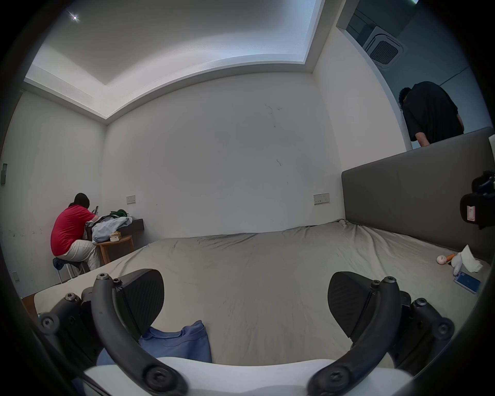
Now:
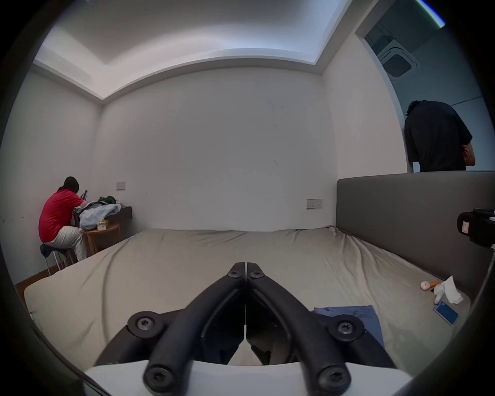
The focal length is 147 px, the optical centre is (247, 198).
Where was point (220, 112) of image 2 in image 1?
[220, 121]
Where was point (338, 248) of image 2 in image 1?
[350, 238]
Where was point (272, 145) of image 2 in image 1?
[273, 146]
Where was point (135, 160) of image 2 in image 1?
[143, 174]
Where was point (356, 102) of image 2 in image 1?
[348, 93]
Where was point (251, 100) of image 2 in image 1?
[248, 105]
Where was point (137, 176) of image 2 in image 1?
[146, 189]
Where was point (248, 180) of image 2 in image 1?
[254, 182]
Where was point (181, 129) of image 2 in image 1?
[185, 140]
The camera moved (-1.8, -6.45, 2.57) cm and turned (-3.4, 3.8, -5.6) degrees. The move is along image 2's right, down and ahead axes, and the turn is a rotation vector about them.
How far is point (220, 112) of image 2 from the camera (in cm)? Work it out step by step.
In image 1: (220, 121)
Lens distortion: too large to triangulate
Depth ≈ 131.7 cm
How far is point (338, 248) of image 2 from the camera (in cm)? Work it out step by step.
In image 1: (350, 238)
Lens distortion: too large to triangulate
Depth ≈ 85.5 cm
